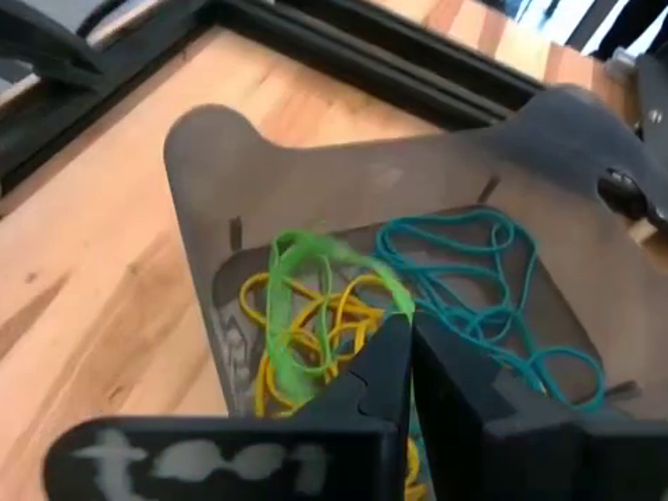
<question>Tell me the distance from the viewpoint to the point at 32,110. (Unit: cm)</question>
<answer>21.9 centimetres</answer>
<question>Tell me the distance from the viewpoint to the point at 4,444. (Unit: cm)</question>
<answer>15.6 centimetres</answer>
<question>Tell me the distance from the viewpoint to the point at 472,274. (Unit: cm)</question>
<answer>22.8 centimetres</answer>
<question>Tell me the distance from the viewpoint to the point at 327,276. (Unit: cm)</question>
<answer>21.0 centimetres</answer>
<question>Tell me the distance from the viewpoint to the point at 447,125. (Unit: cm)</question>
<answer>29.2 centimetres</answer>
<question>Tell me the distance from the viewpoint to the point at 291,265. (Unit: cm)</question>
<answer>20.9 centimetres</answer>
